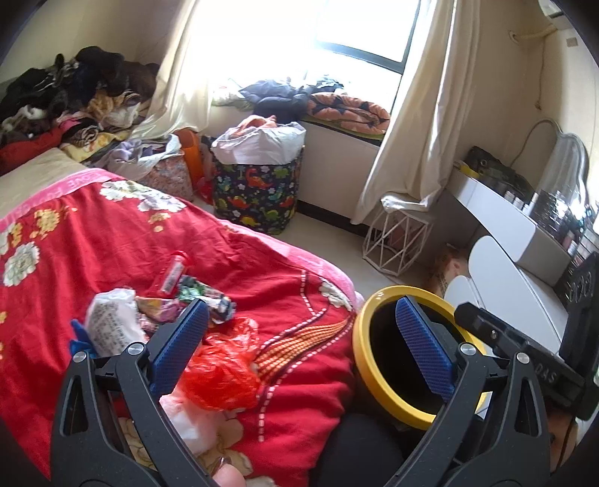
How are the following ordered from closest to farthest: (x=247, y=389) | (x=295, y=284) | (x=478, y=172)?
(x=247, y=389), (x=295, y=284), (x=478, y=172)

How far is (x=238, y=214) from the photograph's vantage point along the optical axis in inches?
50.77

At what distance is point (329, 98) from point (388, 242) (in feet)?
3.37

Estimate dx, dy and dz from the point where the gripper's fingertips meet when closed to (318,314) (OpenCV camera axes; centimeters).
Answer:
(2.7, 7.2, 18.3)

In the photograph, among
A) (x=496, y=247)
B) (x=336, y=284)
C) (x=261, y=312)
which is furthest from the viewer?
(x=496, y=247)

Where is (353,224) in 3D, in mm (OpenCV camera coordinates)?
(379, -96, 1570)

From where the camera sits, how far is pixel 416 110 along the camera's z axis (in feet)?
3.30

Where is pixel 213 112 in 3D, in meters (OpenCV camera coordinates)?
(-0.636, -0.947, 1.459)

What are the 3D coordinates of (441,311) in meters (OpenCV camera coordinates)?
(0.279, 0.142, 0.373)

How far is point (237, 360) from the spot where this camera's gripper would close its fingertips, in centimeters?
9.7

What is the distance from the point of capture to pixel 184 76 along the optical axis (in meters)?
1.17

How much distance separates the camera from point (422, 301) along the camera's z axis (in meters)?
0.39

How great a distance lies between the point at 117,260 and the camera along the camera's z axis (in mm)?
266

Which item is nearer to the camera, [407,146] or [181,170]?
[407,146]

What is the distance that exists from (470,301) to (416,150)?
860mm

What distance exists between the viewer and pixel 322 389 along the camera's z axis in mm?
219

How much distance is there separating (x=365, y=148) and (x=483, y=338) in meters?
1.41

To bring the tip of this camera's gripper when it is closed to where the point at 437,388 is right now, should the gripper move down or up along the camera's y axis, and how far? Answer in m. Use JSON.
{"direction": "down", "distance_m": 0.024}

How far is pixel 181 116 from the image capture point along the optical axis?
132.6cm

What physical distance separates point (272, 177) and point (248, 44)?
1507mm

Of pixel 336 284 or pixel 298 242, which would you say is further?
pixel 298 242

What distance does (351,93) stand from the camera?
1295 millimetres

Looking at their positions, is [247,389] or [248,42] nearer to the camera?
[247,389]

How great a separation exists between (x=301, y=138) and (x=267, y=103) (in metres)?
0.40

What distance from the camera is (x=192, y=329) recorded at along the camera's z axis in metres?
0.10

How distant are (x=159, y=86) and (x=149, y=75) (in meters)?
0.20

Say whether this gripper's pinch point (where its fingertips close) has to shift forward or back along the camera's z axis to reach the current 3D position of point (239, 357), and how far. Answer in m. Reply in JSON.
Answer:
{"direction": "forward", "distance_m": 0.060}
